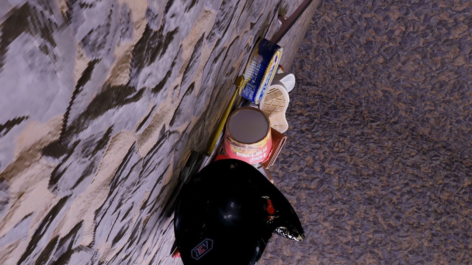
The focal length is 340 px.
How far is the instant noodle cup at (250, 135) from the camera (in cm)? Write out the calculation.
Edge pixels: (251, 106), (251, 164)
Real size parallel to the image plane ~ 14.9 cm
Size in pixels = 164 - 106 = 58 px
Distance from the camera = focal length * real size / size in pixels = 340 * 14.9 / 58 = 87.3 cm
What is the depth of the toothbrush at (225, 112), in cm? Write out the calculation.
Edge pixels: (241, 75), (206, 156)
Real size parallel to the image plane ~ 18.6 cm
Size in pixels = sqrt((241 - 206)**2 + (156 - 75)**2) = 88 px
Distance from the camera = focal length * real size / size in pixels = 340 * 18.6 / 88 = 71.9 cm
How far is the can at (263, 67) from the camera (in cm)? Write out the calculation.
Edge pixels: (272, 42), (247, 99)
Real size parallel to the image plane ~ 14.0 cm
Size in pixels = sqrt((272 - 247)**2 + (99 - 42)**2) = 62 px
Distance from the camera = focal length * real size / size in pixels = 340 * 14.0 / 62 = 76.8 cm
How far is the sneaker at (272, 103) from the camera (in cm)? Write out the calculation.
Edge pixels: (275, 80), (273, 128)
Real size parallel to the image plane ~ 13.9 cm
Size in pixels = sqrt((275 - 273)**2 + (128 - 80)**2) = 48 px
Distance from the camera = focal length * real size / size in pixels = 340 * 13.9 / 48 = 98.5 cm
